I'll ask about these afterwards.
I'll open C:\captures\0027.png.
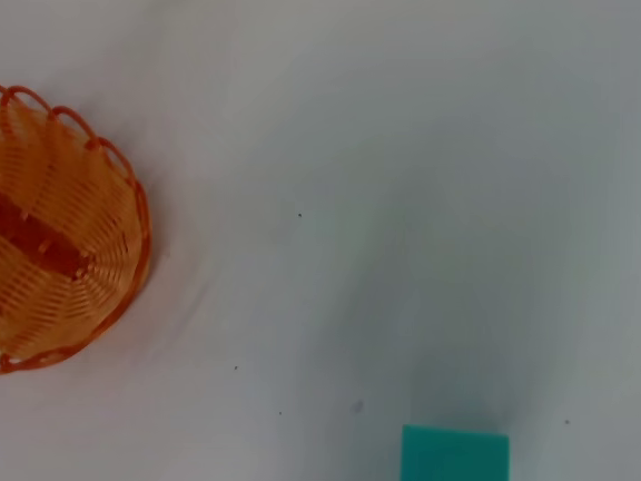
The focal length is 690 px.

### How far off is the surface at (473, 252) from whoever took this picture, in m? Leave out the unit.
0.34

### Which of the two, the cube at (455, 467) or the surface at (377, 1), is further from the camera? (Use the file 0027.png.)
surface at (377, 1)

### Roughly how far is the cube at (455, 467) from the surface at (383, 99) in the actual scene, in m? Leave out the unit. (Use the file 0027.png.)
0.18

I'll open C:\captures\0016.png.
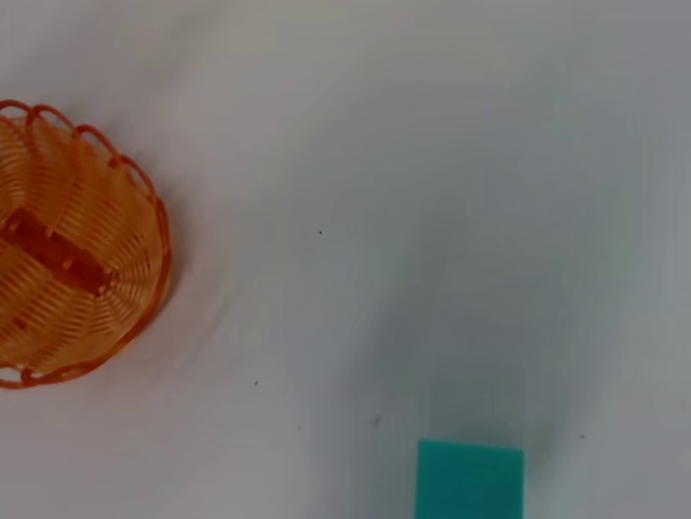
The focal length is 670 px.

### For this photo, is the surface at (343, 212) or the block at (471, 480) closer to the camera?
block at (471, 480)

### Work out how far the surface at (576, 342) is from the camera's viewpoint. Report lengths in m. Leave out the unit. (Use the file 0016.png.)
0.32

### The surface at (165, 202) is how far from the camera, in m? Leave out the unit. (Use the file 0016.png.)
0.36

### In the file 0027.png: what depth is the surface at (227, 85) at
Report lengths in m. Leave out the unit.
0.36

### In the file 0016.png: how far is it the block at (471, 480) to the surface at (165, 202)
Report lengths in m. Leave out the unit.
0.20

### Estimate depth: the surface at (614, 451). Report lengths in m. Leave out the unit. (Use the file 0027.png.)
0.32

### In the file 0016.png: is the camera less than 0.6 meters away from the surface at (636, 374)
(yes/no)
yes

